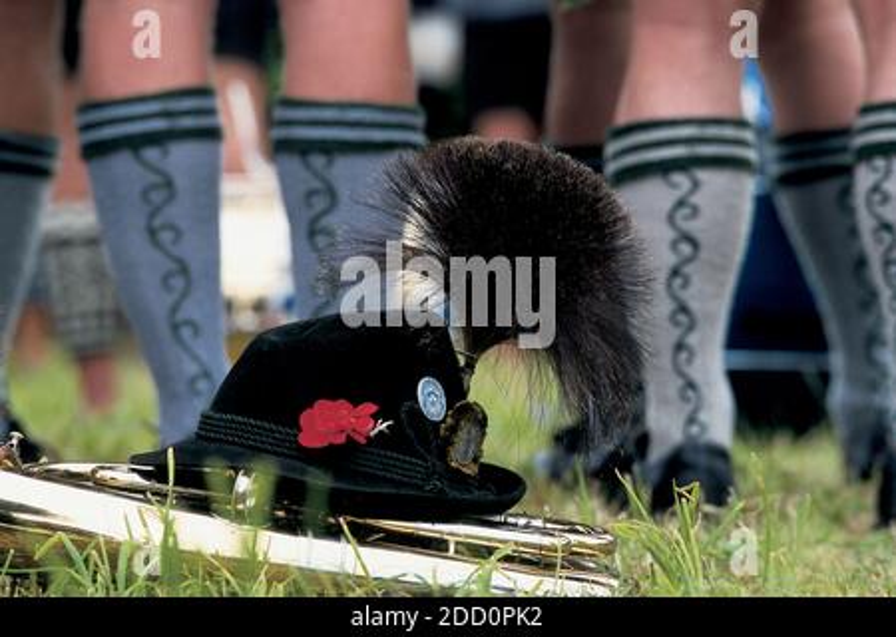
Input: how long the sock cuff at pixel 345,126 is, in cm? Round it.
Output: Roughly 13 centimeters.
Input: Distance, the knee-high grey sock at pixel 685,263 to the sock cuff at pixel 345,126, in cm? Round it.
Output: Roughly 33 centimeters.
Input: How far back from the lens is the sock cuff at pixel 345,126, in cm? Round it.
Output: Roughly 208 centimeters.
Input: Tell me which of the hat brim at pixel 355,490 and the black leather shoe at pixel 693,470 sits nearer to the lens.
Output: The hat brim.
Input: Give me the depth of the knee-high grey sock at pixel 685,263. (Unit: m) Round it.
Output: Roughly 2.13 meters.
